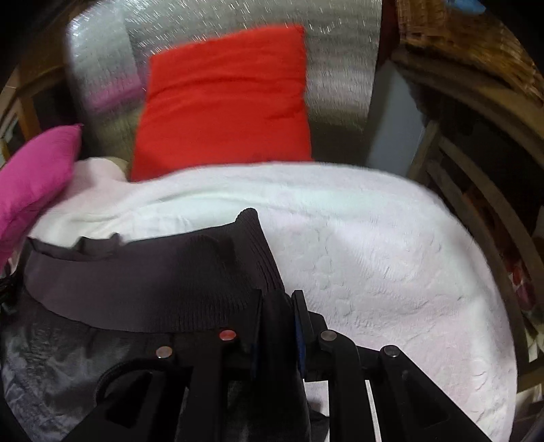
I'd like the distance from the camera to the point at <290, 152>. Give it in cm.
Approx. 36.2 cm
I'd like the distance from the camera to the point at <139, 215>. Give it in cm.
Approx. 25.3 cm
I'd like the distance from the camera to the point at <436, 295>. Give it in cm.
Approx. 16.5 cm
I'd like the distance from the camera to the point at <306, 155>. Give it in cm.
Approx. 37.7 cm
